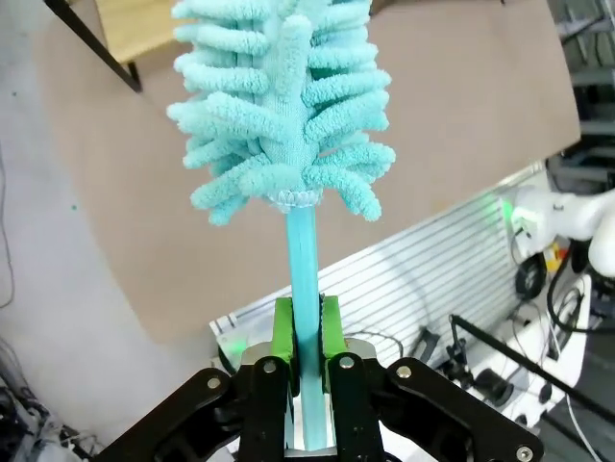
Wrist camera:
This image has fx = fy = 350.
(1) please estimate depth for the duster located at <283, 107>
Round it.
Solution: 4 inches
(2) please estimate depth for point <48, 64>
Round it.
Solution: 16 inches
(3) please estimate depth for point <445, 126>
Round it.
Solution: 25 inches
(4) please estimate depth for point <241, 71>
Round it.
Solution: 4 inches
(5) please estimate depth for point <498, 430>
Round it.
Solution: 3 inches
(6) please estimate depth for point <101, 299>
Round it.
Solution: 52 inches
